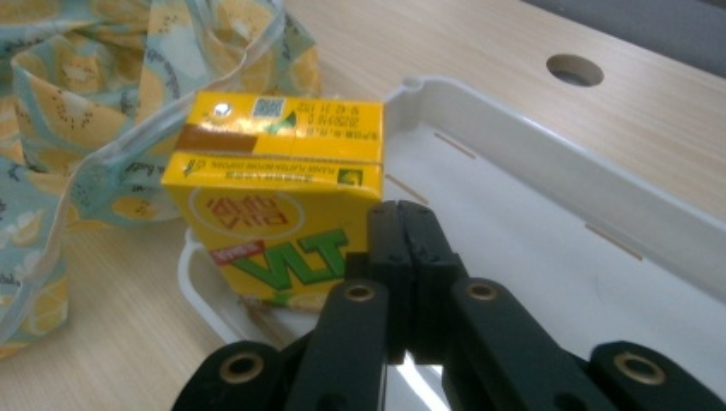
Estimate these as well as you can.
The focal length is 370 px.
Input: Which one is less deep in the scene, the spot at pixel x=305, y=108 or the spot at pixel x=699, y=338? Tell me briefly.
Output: Going with the spot at pixel x=305, y=108.
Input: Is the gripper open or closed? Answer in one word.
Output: Closed
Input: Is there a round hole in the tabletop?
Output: Yes, there is a round hole in the tabletop.
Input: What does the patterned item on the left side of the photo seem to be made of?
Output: It seems to be made of fabric.
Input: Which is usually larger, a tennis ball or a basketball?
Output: A basketball
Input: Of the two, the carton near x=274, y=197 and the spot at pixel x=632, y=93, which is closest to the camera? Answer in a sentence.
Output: It's the carton near x=274, y=197.
